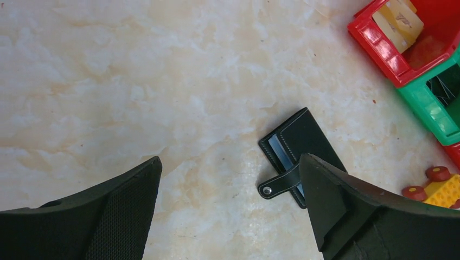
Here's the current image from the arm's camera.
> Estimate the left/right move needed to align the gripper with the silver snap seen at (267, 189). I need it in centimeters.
The left/right gap between the gripper fingers and the silver snap seen at (267, 189) measures 3.9cm right.
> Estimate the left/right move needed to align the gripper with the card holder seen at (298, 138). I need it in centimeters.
The left/right gap between the gripper fingers and the card holder seen at (298, 138) measures 7.6cm right.
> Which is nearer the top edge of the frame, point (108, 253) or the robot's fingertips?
The robot's fingertips are closer to the top edge than point (108, 253).
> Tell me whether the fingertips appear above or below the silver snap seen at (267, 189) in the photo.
In the photo, the fingertips are above the silver snap seen at (267, 189).
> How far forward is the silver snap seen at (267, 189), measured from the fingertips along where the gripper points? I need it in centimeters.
Projected onto the approach axis, the distance from the fingertips to the silver snap seen at (267, 189) comes to 4.1cm.
